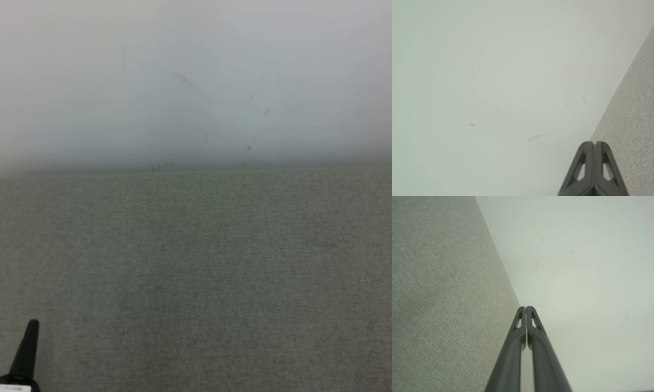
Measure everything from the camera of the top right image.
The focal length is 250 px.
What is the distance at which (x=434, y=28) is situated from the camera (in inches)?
20.30

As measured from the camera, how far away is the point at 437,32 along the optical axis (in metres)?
0.517

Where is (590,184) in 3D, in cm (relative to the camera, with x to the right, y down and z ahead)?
(2.1, 2.7, 7.5)

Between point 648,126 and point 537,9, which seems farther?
point 537,9

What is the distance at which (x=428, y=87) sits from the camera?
0.539 metres

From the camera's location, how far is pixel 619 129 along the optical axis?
0.325m

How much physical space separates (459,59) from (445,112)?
0.360 ft

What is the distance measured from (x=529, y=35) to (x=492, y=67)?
0.096 m

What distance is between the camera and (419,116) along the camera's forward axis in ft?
1.811

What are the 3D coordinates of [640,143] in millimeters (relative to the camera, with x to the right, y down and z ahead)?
(131, 51, 256)

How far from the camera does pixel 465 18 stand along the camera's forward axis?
0.509 meters

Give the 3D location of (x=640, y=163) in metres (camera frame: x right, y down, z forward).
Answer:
(0.122, 0.070, 0.237)

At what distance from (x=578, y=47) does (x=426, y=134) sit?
0.354 m

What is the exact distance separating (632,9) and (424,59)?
0.423m

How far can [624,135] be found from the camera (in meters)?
0.305

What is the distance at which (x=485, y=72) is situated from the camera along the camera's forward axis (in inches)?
20.83

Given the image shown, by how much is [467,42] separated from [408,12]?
107 millimetres

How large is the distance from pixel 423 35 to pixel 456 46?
5.9cm

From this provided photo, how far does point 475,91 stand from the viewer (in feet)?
1.758

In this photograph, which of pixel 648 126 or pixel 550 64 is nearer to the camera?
pixel 648 126
